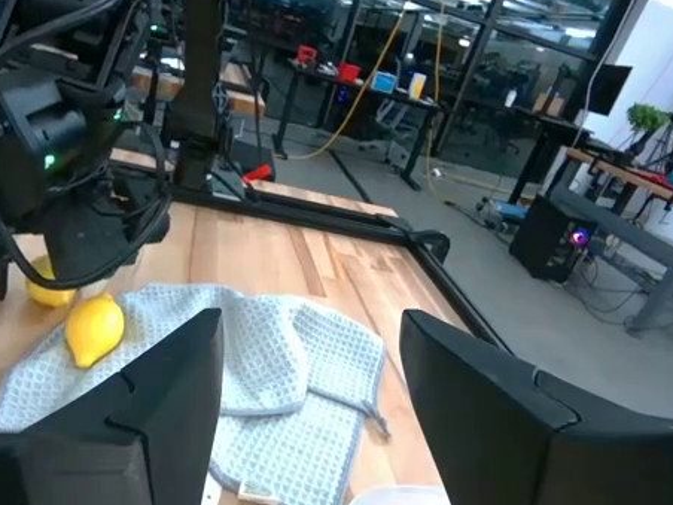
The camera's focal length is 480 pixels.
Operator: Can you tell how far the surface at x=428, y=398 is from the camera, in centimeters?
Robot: 9.6 centimeters
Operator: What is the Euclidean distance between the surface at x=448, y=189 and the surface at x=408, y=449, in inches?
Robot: 186.6 inches
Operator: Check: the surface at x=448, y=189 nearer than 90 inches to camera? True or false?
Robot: false
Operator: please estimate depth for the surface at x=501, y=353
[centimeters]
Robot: 8.7 centimeters
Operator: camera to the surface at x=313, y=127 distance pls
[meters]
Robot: 4.567 meters
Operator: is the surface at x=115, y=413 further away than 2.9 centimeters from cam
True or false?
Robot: true
